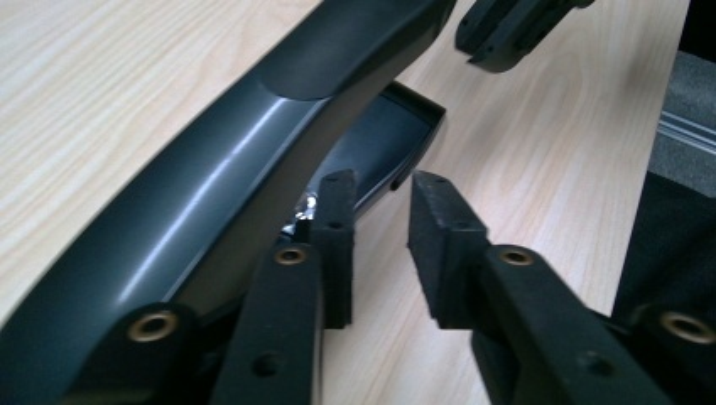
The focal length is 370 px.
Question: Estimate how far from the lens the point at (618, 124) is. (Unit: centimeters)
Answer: 21.7 cm

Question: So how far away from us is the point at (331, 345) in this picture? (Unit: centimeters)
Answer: 15.7 cm

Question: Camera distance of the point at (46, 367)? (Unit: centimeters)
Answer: 8.3 cm

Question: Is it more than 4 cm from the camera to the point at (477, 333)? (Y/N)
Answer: Y

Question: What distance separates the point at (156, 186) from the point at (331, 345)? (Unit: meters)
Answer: 0.099 m

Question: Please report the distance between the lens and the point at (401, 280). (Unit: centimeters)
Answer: 17.1 cm

